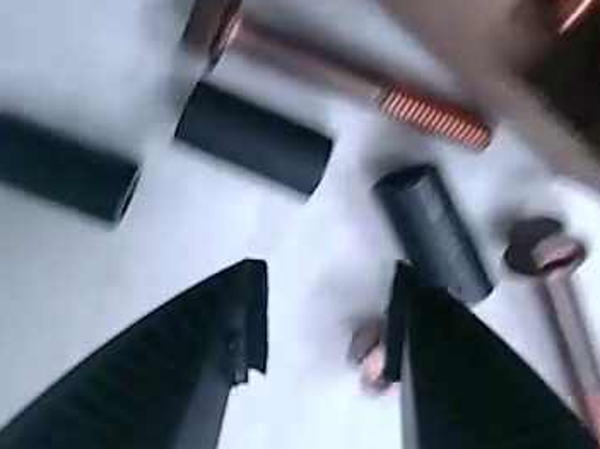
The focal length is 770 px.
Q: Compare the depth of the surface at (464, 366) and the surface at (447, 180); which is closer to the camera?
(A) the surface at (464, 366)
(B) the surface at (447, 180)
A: (A) the surface at (464, 366)
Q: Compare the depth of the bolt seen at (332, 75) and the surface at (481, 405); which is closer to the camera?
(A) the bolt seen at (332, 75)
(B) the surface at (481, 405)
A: (B) the surface at (481, 405)
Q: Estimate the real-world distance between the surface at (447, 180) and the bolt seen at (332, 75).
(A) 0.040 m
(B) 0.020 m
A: (A) 0.040 m
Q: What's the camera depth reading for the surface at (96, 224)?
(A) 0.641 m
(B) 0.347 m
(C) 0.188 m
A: (C) 0.188 m
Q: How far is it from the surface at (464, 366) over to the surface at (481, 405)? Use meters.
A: 0.010 m
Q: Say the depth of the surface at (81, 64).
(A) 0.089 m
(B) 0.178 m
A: (B) 0.178 m
